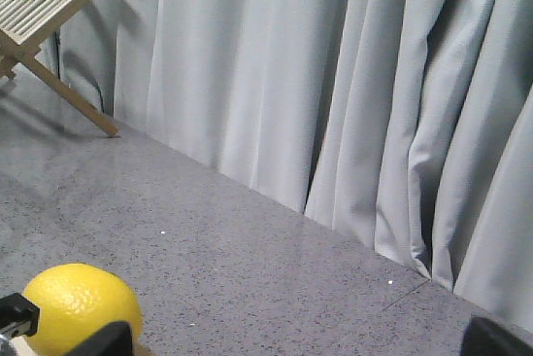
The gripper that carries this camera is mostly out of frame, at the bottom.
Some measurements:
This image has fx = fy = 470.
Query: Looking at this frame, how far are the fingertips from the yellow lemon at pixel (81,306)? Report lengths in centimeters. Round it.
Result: about 22 centimeters
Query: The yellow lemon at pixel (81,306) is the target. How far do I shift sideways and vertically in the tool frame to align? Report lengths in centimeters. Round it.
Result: left by 13 centimeters; down by 8 centimeters
